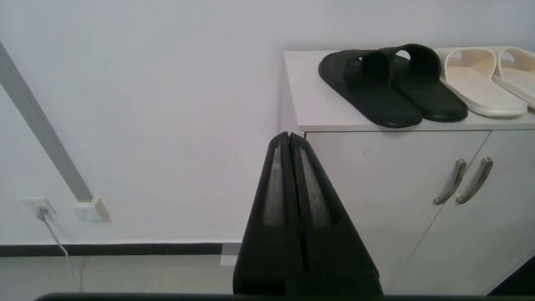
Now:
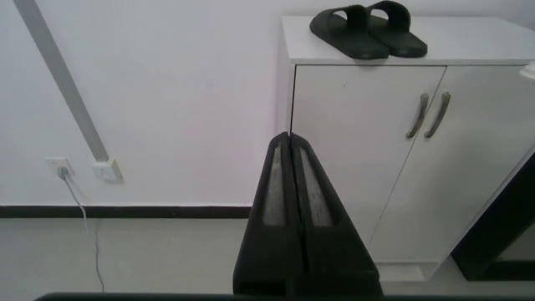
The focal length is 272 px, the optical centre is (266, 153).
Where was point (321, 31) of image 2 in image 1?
[335, 82]
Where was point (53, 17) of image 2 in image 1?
[21, 52]
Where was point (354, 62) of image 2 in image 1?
[377, 128]
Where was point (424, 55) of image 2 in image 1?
[463, 119]
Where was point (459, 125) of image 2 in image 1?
[498, 190]
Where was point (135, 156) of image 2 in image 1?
[121, 196]
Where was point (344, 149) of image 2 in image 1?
[360, 216]
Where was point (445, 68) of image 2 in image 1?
[489, 132]
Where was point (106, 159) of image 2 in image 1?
[90, 199]
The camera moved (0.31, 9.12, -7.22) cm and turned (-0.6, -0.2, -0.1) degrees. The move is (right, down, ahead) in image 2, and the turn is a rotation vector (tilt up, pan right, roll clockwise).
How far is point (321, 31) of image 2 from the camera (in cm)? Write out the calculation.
In image 1: (335, 82)
Lens distortion: small
Corrected for the turn = (335, 82) rotated by (0.6, 0.2, 0.1) degrees = (336, 79)
Parallax in y = 79 - 31 = 48 px
Pixels from centre = 79 - 153 = -74 px
Depth = (focal length * move down - pixels from centre * move ahead) / parallax = (272 * 9.12 - (-74) * (-7.22)) / 48 = (2480.64 - 534.28) / 48 = 1946.36 / 48 = 40.5 cm
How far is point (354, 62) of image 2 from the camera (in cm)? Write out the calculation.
In image 1: (377, 128)
Lens distortion: small
Corrected for the turn = (377, 128) rotated by (0.6, 0.2, 0.1) degrees = (378, 125)
Parallax in y = 125 - 62 = 63 px
Pixels from centre = 125 - 153 = -28 px
Depth = (focal length * move down - pixels from centre * move ahead) / parallax = (272 * 9.12 - (-28) * (-7.22)) / 63 = (2480.64 - 202.16) / 63 = 2278.48 / 63 = 36.2 cm
